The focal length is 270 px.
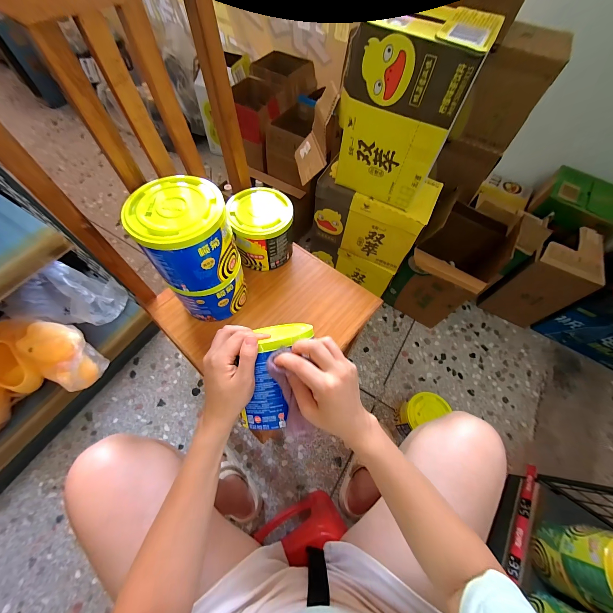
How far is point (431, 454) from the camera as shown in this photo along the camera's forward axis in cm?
42.9

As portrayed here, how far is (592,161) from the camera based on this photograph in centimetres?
96.3

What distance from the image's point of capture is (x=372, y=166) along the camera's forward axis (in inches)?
25.07

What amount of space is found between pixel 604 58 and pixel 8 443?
2.075 m

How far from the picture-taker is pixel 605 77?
0.889 m

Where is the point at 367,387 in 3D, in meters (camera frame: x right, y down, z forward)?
(0.209, 0.276, 0.903)

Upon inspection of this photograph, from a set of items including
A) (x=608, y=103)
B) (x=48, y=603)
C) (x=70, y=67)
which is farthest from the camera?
(x=608, y=103)

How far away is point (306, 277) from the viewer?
1.981 ft

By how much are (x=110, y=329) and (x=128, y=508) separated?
57.4 centimetres

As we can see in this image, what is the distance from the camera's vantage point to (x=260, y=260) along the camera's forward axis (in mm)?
572

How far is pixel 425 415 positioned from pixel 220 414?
65.2 centimetres

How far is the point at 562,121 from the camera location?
3.389ft

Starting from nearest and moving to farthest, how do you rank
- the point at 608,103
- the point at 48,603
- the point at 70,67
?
the point at 70,67 → the point at 48,603 → the point at 608,103

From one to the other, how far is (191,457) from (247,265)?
1.286 feet

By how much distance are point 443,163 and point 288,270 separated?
71.1cm

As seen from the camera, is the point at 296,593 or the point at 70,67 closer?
the point at 70,67

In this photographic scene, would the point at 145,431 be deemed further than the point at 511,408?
No

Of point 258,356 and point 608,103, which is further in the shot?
point 608,103

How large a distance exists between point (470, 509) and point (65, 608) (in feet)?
3.054

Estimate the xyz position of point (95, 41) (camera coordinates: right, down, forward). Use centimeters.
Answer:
(-23.4, -29.4, 29.4)

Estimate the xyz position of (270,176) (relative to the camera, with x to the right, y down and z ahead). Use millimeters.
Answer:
(-139, -509, 1038)

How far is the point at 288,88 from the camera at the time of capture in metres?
1.002

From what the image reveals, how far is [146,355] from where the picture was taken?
2.985 feet
